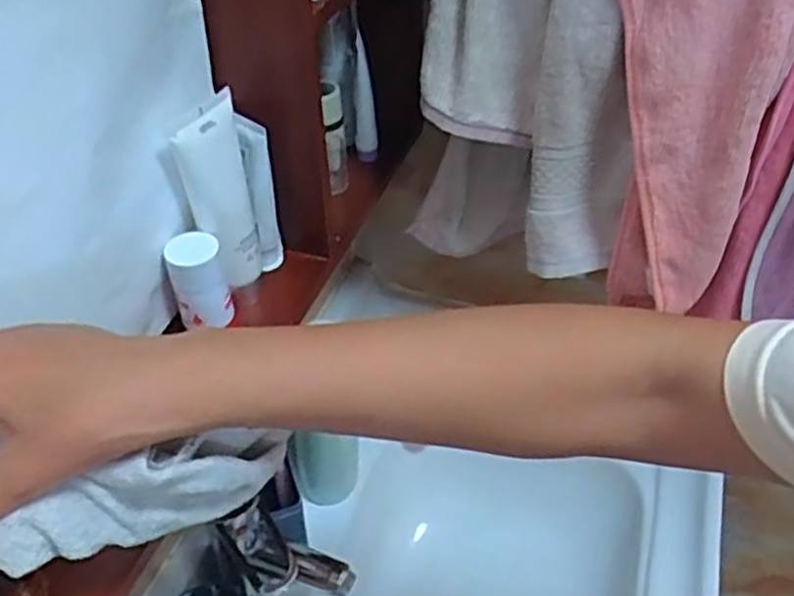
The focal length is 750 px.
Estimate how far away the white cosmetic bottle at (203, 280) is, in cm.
53.1
